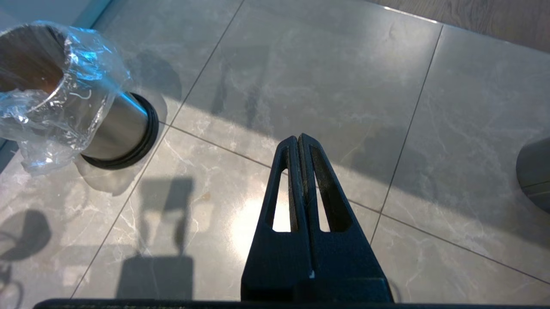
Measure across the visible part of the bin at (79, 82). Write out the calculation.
Physical size ≈ 23.6 cm
Edge pixels: (79, 29), (79, 153)
Size in pixels = 153 − 29 = 124 px
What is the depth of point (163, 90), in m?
0.77
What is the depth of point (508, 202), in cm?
63.2
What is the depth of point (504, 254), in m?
0.60
